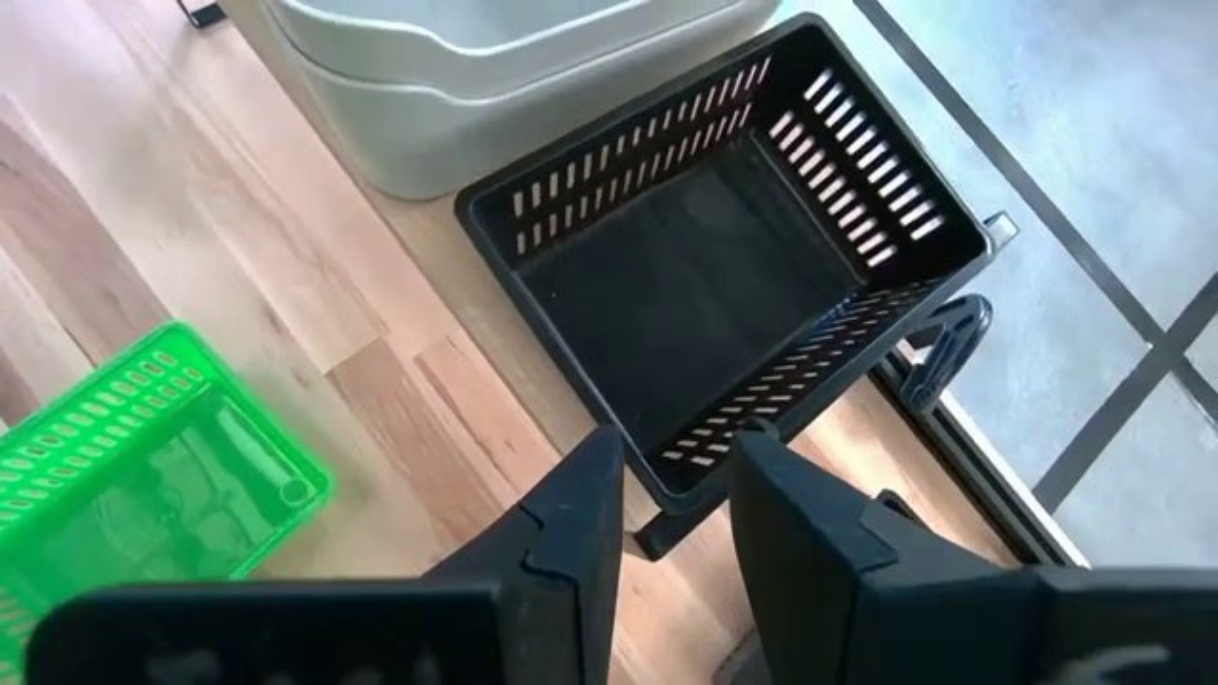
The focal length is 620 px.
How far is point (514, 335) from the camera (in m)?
0.228
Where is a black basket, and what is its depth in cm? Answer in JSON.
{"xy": [733, 236], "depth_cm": 25.1}
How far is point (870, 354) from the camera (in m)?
0.194
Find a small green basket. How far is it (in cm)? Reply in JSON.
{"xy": [162, 484], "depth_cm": 32.0}
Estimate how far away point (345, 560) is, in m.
0.332
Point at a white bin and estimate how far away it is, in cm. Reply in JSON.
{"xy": [425, 136], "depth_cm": 17.6}
